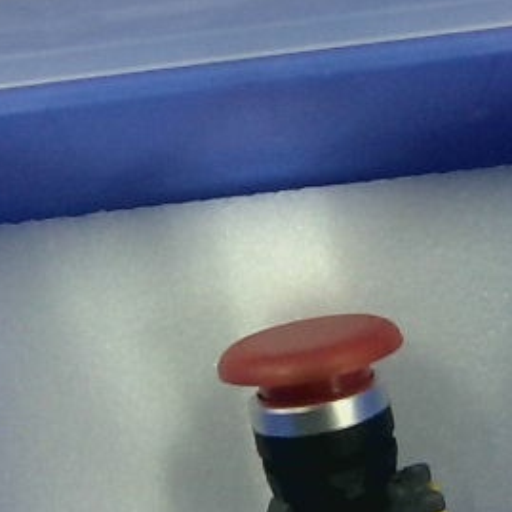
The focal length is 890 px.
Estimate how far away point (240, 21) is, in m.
0.172
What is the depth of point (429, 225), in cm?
20.4
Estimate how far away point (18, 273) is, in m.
0.203
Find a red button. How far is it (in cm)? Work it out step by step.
Location: (315, 360)
Edge pixels: (222, 379), (399, 343)
Apparent span = √((399 − 222)² + (379 − 343)²) = 181 px
Real span ≈ 3.8 cm
Distance = focal length × real span ÷ apparent span = 890 × 3.8 ÷ 181 = 18.7 cm
